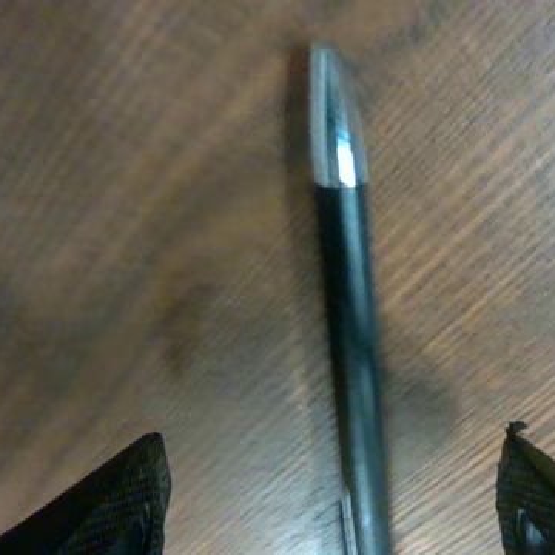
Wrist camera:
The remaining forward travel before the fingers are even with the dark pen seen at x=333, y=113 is 1.4 centimetres.
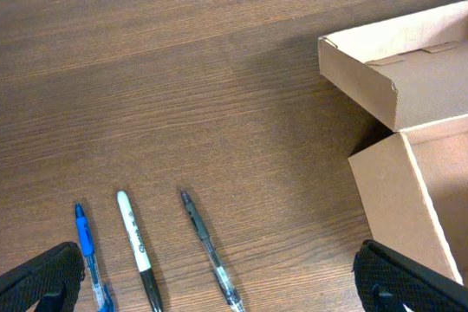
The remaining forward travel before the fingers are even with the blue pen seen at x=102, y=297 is 12.1 centimetres.
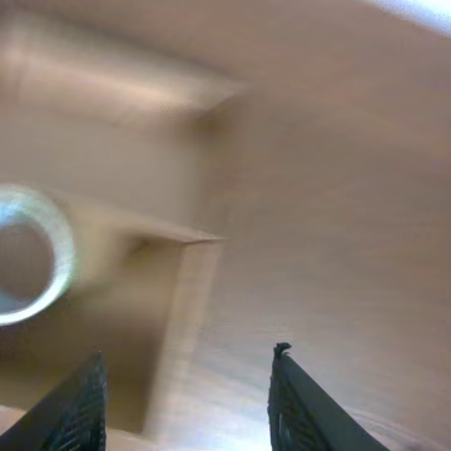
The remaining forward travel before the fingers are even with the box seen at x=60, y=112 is 31.3 centimetres.
